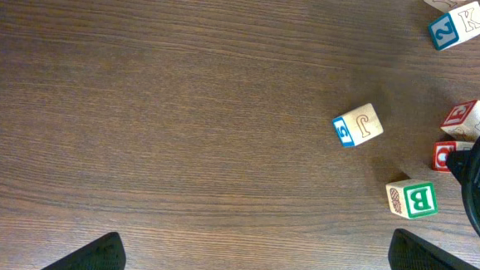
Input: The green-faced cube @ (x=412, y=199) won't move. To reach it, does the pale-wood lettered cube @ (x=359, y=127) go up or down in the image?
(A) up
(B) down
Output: (B) down
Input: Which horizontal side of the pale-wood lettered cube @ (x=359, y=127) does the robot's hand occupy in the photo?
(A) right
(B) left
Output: (B) left
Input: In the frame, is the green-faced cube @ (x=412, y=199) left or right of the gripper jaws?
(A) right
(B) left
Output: (A) right
